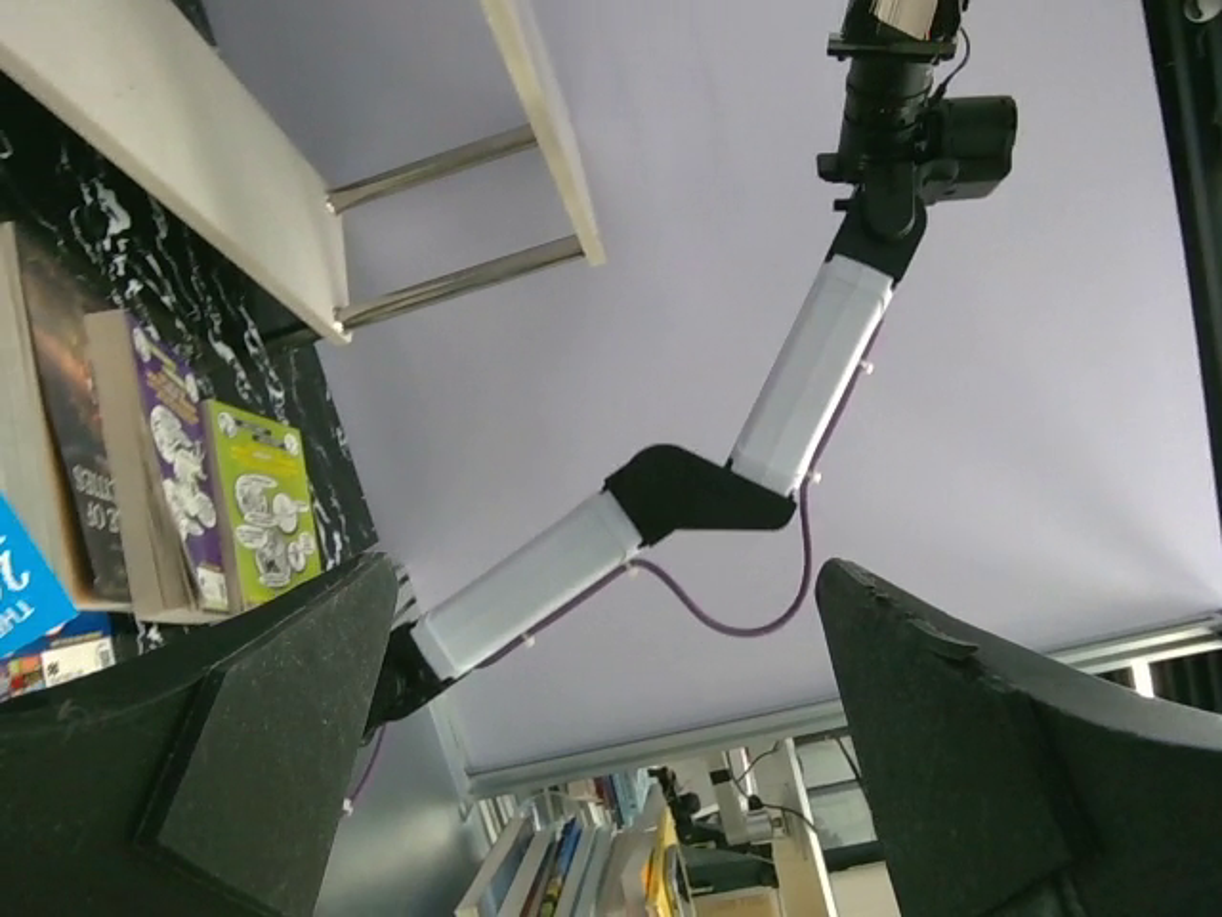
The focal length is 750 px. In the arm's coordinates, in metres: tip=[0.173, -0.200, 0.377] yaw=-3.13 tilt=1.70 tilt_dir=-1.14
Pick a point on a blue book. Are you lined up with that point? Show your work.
Blue book: at (35, 606)
Where the gripper would land if it went straight down: left of the image
Gap right in the image: about 0.038 m
Gap up in the image: about 0.156 m
Image right, in the arm's axes = (cos(yaw), sin(yaw)) = (cos(-3.13), sin(-3.13)) = (-1.000, -0.012)
Image up, in the arm's axes = (-sin(yaw), cos(yaw)) = (0.012, -1.000)
Move = gap right * image right + gap up * image up = 0.038 * (-1.000, -0.012) + 0.156 * (0.012, -1.000) = (-0.036, -0.156) m
New position = tip + move = (0.173, -0.200) + (-0.036, -0.156) = (0.137, -0.356) m
Length of the move = sqrt((-0.036)^2 + (-0.156)^2) = 0.160 m
Lined up (within 0.02 m)? 0.160 >= 0.02, so no
